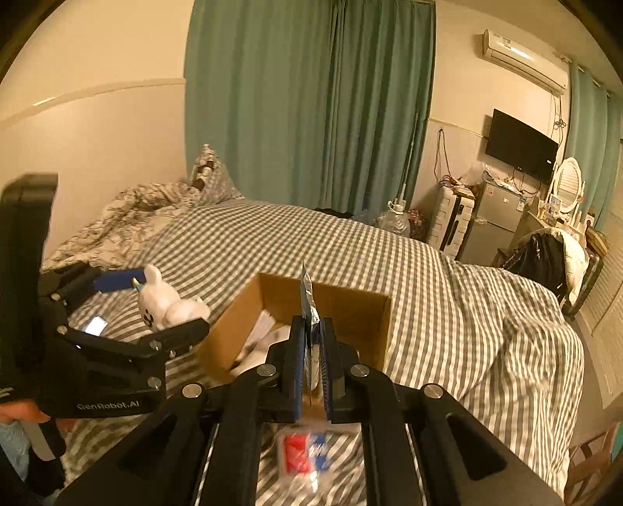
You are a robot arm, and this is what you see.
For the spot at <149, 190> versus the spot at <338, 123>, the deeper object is the spot at <338, 123>.
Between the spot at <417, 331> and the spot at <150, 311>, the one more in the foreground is the spot at <150, 311>.
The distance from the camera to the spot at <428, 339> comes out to 0.399 m.
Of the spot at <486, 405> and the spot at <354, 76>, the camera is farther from the spot at <354, 76>.
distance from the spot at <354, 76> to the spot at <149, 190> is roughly 2.073 m
